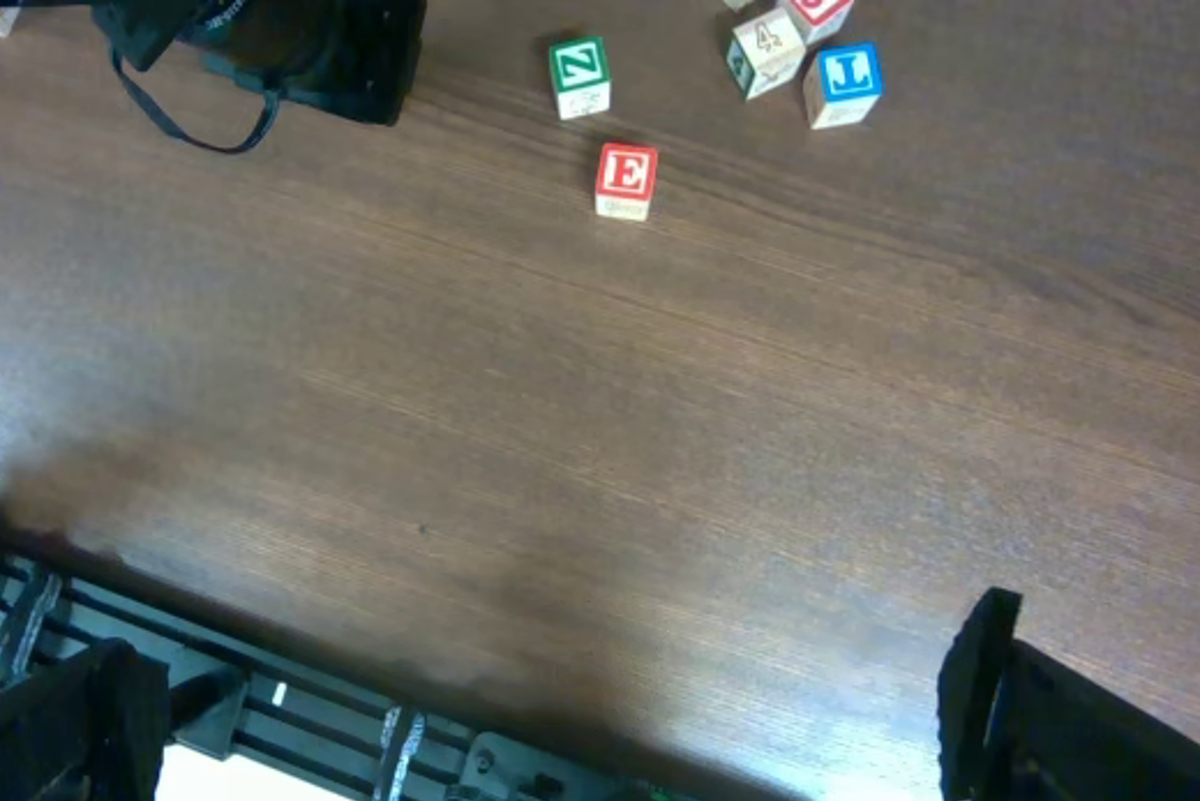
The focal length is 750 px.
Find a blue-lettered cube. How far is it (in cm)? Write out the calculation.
Position in the image: (841, 84)
Opposite edges: (837, 50), (849, 123)
Apparent span = sqrt((849 - 837)**2 + (123 - 50)**2) = 74 px
Real span ~ 3.9 cm
Depth = focal length * real span / apparent span = 750 * 3.9 / 74 = 39.5 cm
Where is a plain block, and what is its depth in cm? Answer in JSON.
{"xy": [765, 54], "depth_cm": 41.2}
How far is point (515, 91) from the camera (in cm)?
45.7
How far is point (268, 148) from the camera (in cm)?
47.0
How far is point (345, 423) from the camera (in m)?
0.45
